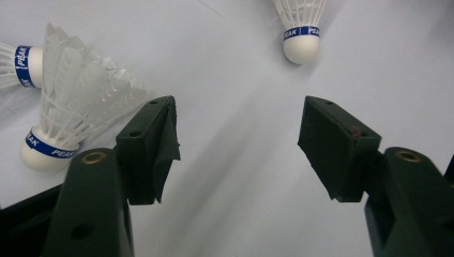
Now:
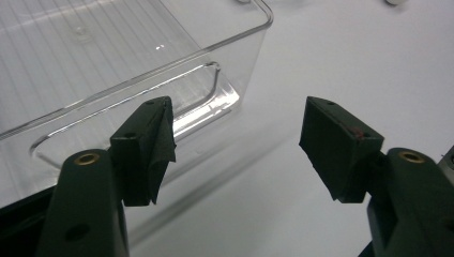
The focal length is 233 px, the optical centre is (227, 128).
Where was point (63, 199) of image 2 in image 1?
on the gripper
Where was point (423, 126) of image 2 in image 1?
out of view
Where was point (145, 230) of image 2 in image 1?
out of view
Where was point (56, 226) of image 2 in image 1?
on the gripper
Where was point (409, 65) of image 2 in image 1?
hidden
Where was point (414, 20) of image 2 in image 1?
[331, 82]
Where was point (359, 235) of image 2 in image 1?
out of view
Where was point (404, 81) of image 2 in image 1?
[320, 218]
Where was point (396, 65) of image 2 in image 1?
[309, 191]
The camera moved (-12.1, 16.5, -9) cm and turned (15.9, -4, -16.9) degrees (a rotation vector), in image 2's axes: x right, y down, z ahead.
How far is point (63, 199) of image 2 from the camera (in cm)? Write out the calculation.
Same point in image 1: it moves with the camera, so can't triangulate
Depth ≈ 5.8 cm
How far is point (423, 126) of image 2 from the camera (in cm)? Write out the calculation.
Same point in image 1: out of view, so can't triangulate
Depth ≈ 19.9 cm
